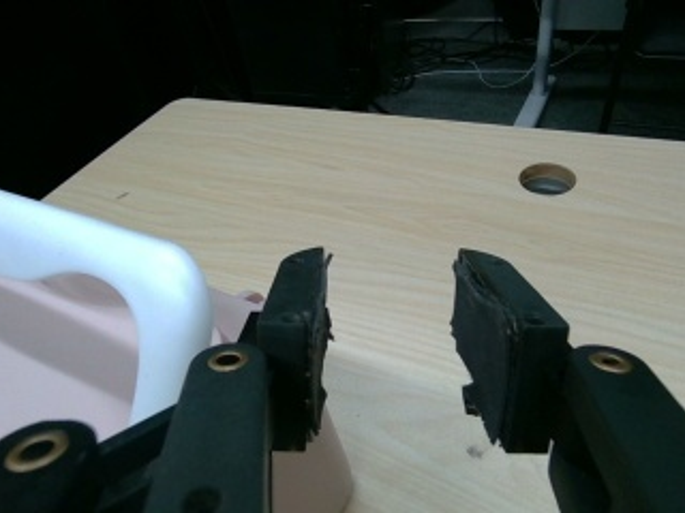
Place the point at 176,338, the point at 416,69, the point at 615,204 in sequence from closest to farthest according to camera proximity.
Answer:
the point at 176,338
the point at 615,204
the point at 416,69

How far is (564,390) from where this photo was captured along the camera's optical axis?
0.232 ft

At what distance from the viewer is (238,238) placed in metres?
0.443

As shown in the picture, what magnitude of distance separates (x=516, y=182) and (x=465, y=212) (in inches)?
2.48

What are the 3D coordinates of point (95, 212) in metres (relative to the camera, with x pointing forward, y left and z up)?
(0.518, 0.274, 0.049)

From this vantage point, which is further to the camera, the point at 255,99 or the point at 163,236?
the point at 255,99

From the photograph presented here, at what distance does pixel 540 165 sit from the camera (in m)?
0.444

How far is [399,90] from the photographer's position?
1879 millimetres

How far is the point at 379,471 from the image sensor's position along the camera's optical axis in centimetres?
27.2

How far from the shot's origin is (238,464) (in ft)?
0.166

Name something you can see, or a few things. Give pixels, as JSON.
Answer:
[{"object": "white handle", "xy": [58, 257]}]

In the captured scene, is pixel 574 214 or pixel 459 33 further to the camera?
pixel 459 33

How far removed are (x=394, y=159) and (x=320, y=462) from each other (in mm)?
349

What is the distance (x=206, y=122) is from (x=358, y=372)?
44.3cm

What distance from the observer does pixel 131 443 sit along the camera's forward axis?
6.3 centimetres

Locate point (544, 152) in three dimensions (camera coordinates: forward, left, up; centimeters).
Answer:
(45.4, -19.9, 10.2)

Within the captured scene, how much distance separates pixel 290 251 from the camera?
417mm

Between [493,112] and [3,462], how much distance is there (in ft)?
5.862
